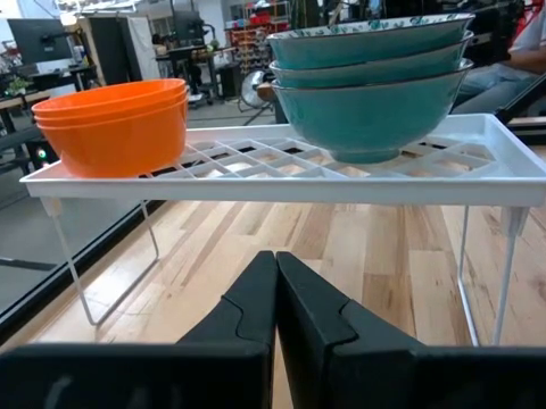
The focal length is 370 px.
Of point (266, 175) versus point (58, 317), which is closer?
point (266, 175)

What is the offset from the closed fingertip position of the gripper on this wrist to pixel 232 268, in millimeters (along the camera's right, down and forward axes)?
(-47, 51, 294)

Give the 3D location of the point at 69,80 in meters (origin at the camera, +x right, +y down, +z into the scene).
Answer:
(-1.964, -1.205, 3.416)

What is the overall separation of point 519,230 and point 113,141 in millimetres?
251

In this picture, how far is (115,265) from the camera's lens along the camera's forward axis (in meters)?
0.433

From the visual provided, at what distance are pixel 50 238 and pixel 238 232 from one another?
249.7 centimetres

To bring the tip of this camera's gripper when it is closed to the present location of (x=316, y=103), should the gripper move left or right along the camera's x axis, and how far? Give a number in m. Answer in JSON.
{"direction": "right", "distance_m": 0.023}

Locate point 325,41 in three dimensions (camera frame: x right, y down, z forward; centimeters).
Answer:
(2.8, -8.7, 19.8)

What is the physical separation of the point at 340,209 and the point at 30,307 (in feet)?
1.265

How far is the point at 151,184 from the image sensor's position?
9.37 inches

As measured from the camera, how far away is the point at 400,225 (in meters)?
0.455

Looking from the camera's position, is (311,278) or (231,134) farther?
(231,134)

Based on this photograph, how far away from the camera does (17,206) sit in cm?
306.9

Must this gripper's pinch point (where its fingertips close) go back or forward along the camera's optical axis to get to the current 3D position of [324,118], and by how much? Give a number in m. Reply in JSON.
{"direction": "forward", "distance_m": 0.110}

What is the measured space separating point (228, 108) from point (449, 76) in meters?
4.479

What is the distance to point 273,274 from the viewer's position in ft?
0.287

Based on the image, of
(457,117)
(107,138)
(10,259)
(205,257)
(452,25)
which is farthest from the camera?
(10,259)

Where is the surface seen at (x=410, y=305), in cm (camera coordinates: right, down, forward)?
(11.9, 8.8, 32.9)

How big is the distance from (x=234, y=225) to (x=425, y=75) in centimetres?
33.9

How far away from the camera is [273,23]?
4.444 metres

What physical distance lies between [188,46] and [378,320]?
5.119 m

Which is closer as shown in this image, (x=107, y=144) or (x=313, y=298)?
(x=313, y=298)

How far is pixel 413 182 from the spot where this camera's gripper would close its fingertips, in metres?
0.116

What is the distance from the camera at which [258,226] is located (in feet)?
1.599

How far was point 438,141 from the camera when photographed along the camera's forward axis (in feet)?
0.943

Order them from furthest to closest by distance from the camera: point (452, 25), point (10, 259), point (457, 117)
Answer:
point (10, 259), point (457, 117), point (452, 25)

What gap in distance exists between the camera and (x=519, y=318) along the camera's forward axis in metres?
0.304
